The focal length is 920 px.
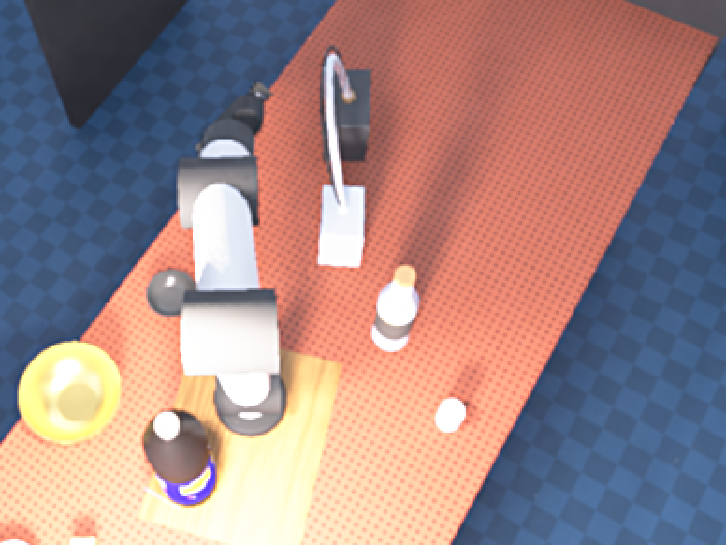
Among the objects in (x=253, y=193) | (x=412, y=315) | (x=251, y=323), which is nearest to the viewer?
(x=251, y=323)

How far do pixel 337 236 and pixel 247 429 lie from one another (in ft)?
1.130

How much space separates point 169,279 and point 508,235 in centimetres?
59.7

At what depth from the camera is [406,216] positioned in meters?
1.682

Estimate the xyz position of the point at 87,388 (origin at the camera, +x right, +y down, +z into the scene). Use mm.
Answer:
(-456, 195, 1498)

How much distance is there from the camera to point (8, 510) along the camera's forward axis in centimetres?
140.9

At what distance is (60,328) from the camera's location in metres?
2.265

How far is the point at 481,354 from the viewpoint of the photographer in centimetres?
158.0

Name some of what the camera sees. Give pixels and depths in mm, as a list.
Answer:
- bottle (395, 309): 1435 mm
- bowl (70, 392): 1493 mm

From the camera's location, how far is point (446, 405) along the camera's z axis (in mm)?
1488

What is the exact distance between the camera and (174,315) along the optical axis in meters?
1.542

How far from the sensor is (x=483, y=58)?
1.841 meters

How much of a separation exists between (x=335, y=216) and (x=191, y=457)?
504mm

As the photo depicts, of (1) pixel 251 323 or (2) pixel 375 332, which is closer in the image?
(1) pixel 251 323

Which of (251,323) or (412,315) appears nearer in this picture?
(251,323)

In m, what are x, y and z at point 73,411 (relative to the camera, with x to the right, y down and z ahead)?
(-0.473, 0.230, 1.480)

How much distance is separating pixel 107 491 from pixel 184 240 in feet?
1.498

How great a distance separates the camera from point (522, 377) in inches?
61.76
